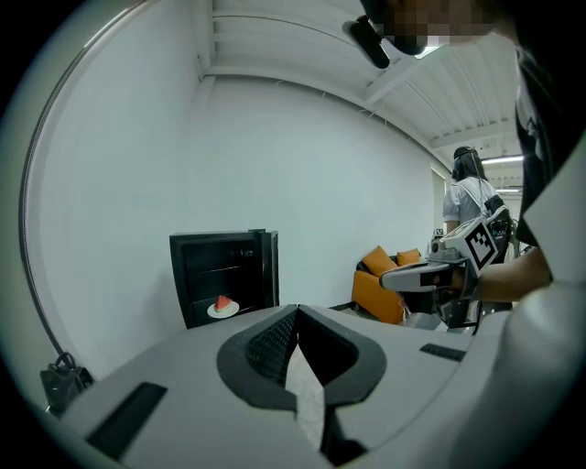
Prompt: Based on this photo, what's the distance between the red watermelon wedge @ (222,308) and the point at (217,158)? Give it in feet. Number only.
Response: 3.9

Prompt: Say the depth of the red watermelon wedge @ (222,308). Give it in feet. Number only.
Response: 1.9

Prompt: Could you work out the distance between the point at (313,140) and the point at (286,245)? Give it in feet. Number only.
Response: 3.7

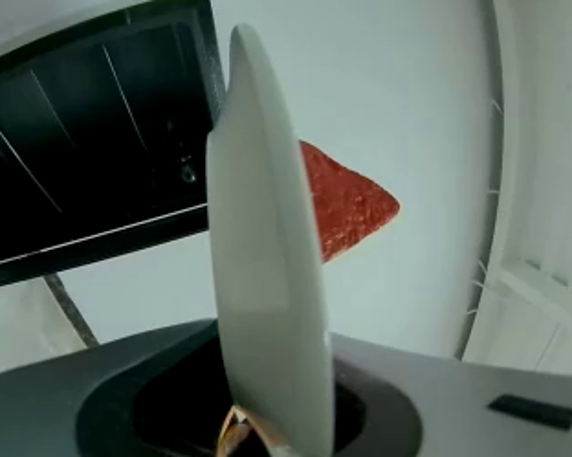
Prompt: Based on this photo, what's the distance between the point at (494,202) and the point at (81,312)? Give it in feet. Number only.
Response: 8.4

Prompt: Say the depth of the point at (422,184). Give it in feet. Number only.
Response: 4.8

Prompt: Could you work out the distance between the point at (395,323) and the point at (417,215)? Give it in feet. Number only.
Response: 2.7

